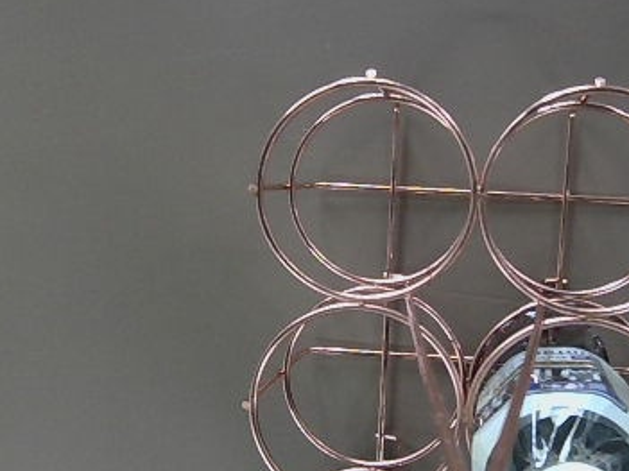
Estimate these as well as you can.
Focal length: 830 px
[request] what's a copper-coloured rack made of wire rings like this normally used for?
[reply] It's normally used for storing bottles or similar round items in separate slots.
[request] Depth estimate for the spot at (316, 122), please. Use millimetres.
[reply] 439 mm, roughly.
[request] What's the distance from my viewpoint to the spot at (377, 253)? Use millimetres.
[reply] It's 440 mm away.
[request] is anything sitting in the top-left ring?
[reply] No, it's empty.
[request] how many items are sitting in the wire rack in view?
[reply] There is one item in the rack, at the lower right.
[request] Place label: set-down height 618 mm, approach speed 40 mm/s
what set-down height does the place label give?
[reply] The set-down height is 618 mm.
